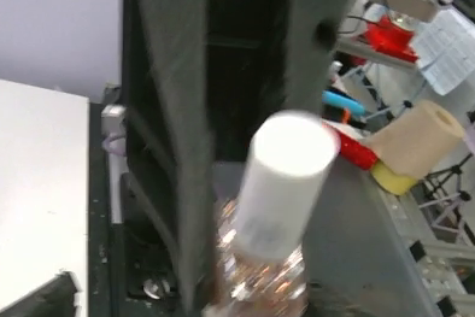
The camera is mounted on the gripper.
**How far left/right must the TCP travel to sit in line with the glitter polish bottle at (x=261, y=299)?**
1.9 centimeters right

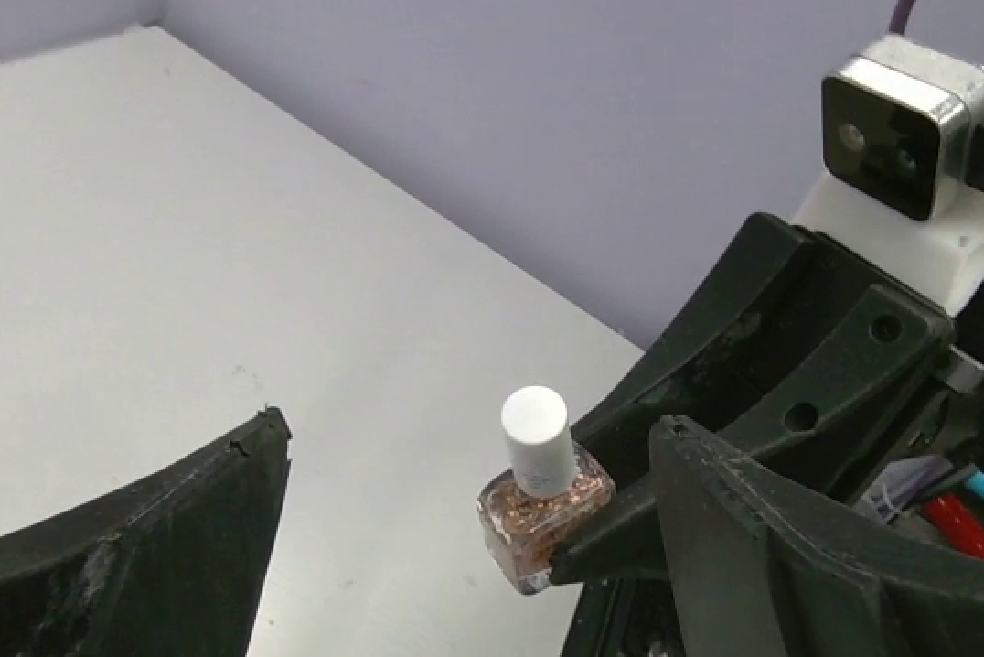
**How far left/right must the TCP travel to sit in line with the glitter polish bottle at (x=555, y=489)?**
1.9 centimeters right

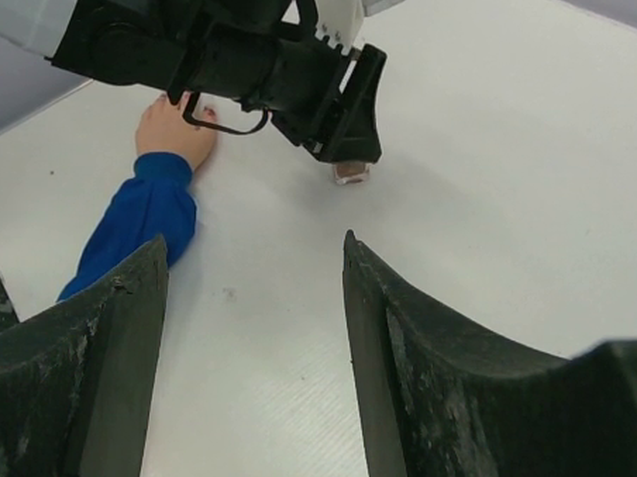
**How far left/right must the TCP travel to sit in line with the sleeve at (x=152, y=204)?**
10.4 centimeters left

